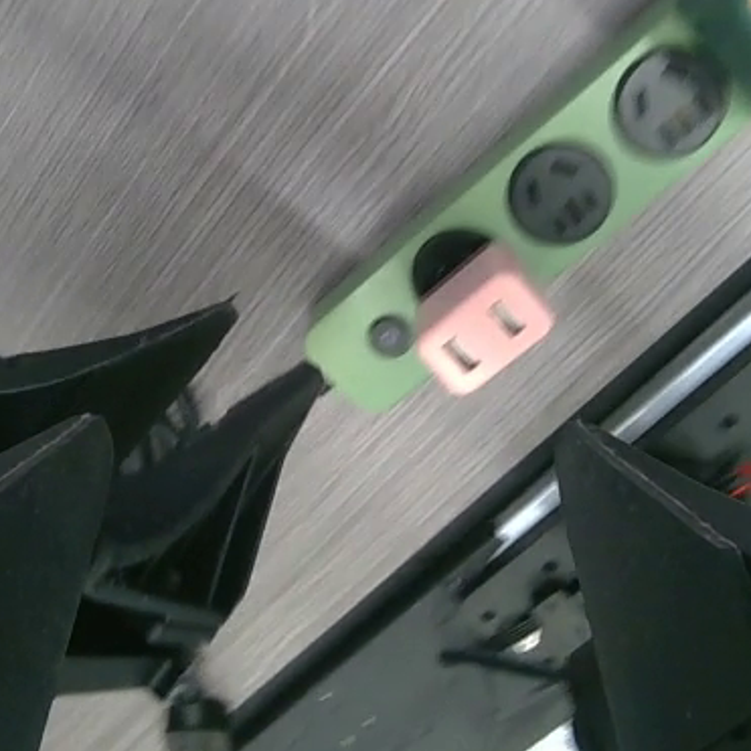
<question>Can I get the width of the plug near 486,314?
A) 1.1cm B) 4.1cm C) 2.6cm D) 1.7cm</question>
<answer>B)</answer>
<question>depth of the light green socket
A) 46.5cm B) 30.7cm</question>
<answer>B)</answer>
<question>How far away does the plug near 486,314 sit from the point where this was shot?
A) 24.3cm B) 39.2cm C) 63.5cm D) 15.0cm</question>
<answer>A)</answer>
